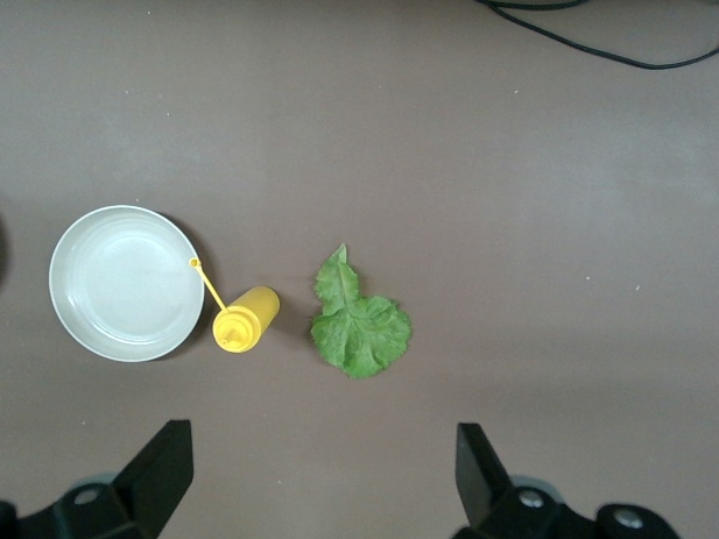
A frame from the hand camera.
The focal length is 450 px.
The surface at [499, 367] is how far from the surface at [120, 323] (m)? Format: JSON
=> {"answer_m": 0.489}
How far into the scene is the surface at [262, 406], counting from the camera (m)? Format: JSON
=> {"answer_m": 0.588}
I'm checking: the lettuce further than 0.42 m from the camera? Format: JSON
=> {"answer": true}
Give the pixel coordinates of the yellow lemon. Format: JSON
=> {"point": null}
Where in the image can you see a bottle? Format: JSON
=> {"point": [244, 320]}
